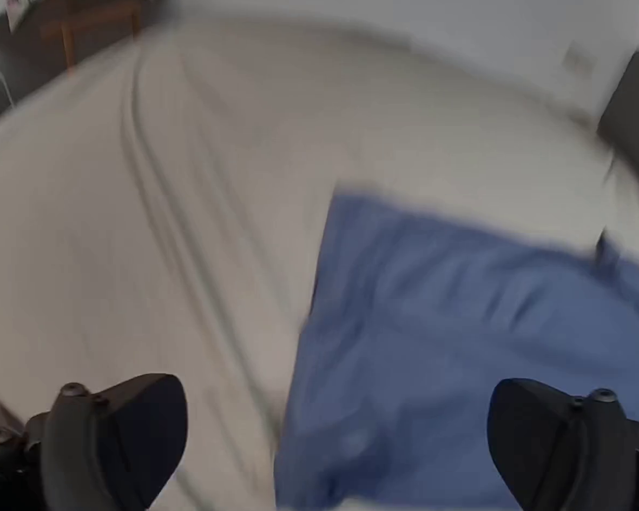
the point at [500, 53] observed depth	98 cm.
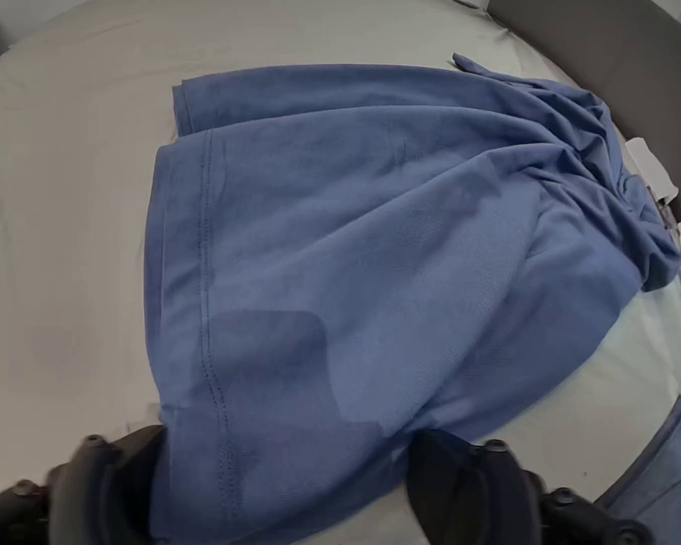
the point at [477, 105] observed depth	26 cm.
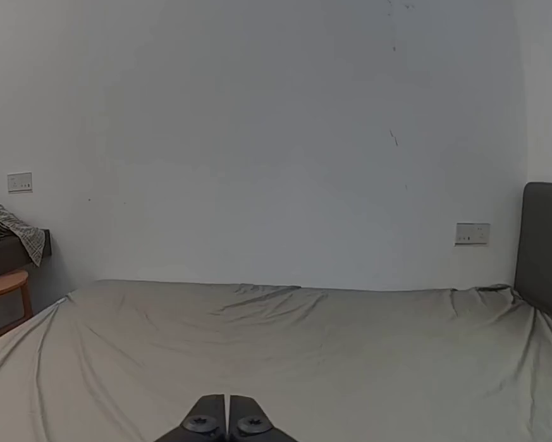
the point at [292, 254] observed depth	153 cm.
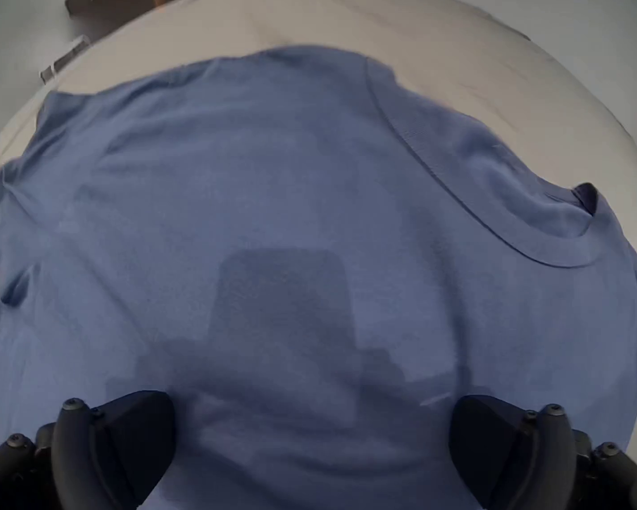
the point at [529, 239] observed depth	10 cm.
